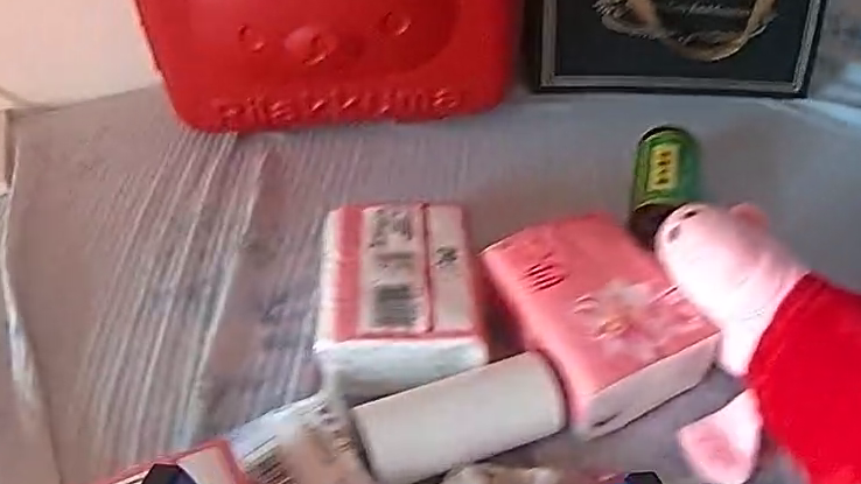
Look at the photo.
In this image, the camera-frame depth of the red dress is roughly 28.2 centimetres.
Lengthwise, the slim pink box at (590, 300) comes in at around 11.8 centimetres.
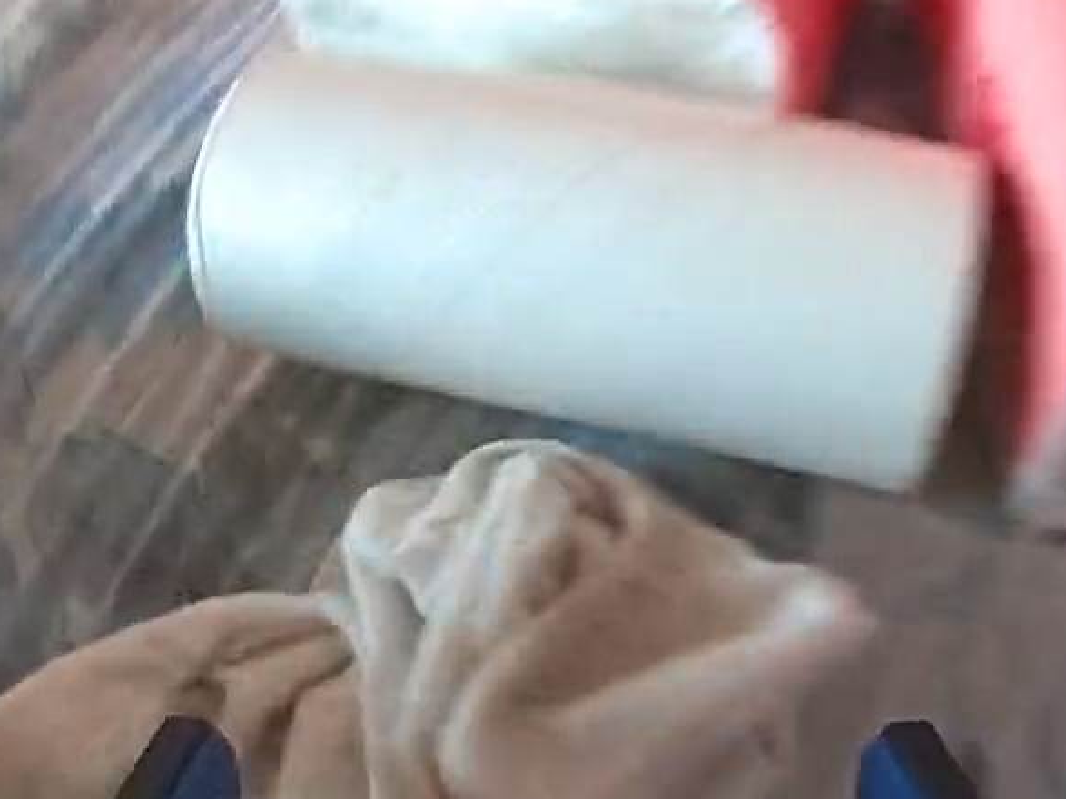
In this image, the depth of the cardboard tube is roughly 12.6 centimetres.
